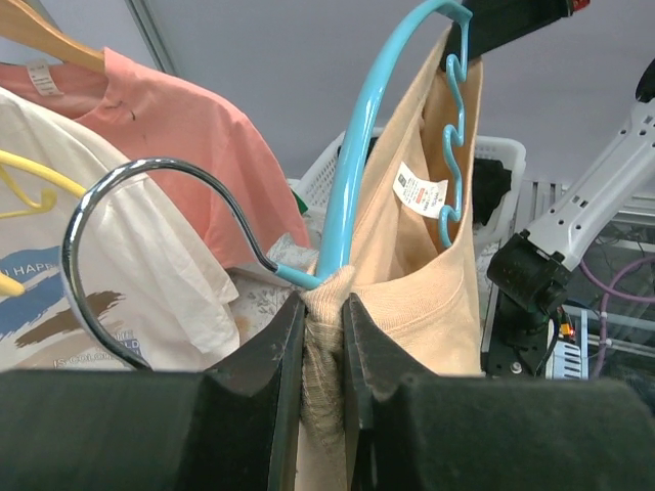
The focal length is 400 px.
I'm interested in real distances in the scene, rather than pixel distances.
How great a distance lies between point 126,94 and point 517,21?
15.05 inches

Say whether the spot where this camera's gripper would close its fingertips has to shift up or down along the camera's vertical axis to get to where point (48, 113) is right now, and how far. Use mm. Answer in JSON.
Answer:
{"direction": "up", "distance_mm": 134}

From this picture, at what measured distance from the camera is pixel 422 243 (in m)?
0.205

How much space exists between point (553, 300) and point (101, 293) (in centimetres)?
55.6

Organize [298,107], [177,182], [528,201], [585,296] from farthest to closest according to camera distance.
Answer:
[298,107] → [528,201] → [585,296] → [177,182]

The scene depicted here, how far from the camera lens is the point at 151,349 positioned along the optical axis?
0.579m

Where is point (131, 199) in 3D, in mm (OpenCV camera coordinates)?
(-187, -48, 371)

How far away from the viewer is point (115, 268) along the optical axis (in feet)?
1.430

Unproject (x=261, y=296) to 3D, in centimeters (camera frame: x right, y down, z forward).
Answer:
(-11.9, 7.8, 68.8)

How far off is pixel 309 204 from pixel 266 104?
11.46 inches

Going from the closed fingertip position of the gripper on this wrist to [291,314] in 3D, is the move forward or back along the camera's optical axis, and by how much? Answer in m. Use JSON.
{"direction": "back", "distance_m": 0.033}

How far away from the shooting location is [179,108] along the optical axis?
0.435 m

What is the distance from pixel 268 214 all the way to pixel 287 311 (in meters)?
0.440

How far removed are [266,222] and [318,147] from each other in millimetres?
386

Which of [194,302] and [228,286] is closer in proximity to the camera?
[194,302]

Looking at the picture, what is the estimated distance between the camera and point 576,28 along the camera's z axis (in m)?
0.569

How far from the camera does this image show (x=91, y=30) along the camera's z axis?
720 millimetres

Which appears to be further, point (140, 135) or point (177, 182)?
point (177, 182)

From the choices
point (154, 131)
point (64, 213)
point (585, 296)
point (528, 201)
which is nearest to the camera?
point (64, 213)

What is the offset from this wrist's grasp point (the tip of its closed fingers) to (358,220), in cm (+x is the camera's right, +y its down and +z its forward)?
(1.6, -3.1, 1.8)

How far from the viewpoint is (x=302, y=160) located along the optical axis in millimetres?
938

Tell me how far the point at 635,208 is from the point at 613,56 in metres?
0.253

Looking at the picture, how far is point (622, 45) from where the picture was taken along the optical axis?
56.4cm

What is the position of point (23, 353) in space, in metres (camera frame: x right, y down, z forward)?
(-0.431, 0.144, 0.550)

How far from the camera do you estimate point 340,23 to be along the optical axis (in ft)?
2.232

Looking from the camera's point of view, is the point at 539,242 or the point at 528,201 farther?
the point at 528,201

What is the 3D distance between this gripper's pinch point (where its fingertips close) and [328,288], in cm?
2.5
